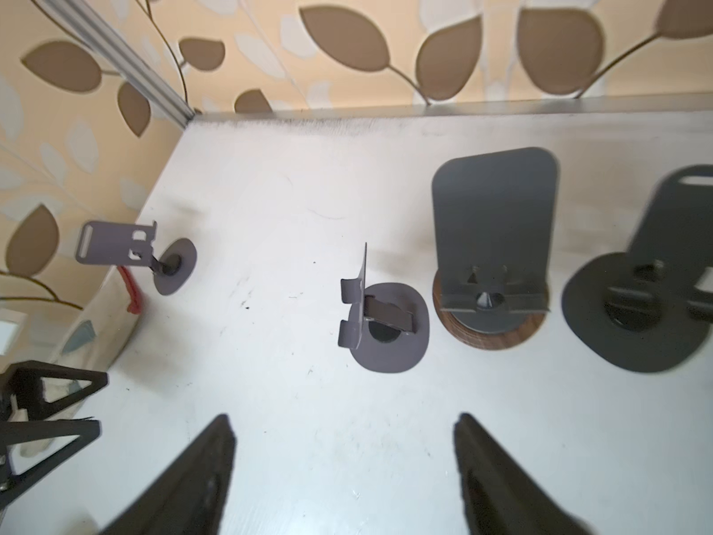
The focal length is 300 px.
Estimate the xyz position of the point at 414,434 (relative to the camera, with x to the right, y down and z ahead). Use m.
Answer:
(0.048, 0.133, 0.260)

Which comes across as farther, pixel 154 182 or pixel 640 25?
pixel 154 182

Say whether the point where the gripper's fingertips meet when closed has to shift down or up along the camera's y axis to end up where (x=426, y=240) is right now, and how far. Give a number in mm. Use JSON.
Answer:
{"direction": "up", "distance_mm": 74}

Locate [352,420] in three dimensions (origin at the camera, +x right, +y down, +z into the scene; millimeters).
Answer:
(-4, 132, 281)

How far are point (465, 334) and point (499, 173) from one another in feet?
0.47

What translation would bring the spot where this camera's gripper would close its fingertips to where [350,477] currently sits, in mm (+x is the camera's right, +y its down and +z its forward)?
(-1, 124, 171)

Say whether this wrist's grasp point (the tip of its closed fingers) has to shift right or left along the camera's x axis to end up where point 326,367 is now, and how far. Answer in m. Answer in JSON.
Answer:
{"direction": "left", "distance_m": 0.026}

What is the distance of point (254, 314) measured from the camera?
361 millimetres

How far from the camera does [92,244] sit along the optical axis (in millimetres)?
359

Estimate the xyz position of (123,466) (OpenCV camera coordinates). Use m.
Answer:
(-0.283, 0.225, 0.354)

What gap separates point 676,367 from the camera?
0.722 feet

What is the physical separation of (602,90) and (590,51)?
0.05 meters

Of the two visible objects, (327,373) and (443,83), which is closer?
(327,373)

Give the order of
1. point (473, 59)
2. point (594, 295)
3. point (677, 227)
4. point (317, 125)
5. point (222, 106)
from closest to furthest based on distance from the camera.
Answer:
point (677, 227) < point (594, 295) < point (473, 59) < point (317, 125) < point (222, 106)

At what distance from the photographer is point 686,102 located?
285 mm

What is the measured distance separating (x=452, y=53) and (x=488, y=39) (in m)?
0.04

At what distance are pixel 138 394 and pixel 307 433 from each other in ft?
0.84

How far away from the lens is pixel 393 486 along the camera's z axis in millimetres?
253

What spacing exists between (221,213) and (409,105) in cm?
31.0

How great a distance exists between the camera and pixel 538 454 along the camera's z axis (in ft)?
0.75

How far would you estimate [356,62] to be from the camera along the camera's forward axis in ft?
1.24

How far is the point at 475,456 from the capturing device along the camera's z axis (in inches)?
3.22

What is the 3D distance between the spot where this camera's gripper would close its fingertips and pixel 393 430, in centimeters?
19.5

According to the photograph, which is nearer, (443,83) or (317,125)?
(443,83)

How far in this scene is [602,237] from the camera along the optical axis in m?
0.26

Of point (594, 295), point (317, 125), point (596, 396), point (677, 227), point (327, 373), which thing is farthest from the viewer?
point (317, 125)

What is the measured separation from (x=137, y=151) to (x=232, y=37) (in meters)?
0.32
